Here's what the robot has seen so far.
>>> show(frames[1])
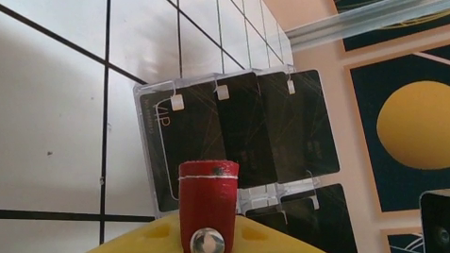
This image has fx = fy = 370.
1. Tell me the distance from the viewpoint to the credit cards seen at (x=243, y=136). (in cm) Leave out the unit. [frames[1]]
28.2
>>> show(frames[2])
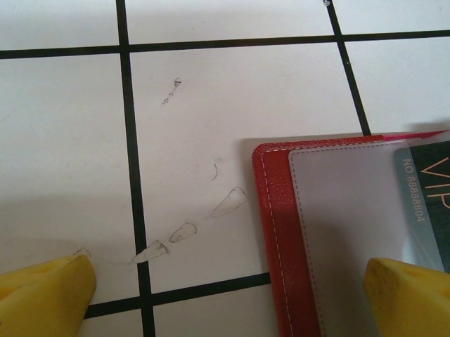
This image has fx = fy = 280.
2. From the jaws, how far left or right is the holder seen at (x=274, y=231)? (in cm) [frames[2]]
right: 1.7
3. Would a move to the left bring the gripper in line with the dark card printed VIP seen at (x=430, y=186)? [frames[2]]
no
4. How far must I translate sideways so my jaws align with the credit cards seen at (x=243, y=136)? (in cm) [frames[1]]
right: 3.5
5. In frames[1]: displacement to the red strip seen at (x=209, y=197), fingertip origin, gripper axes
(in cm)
right: 0.2, up: 2.3 and back: 1.2
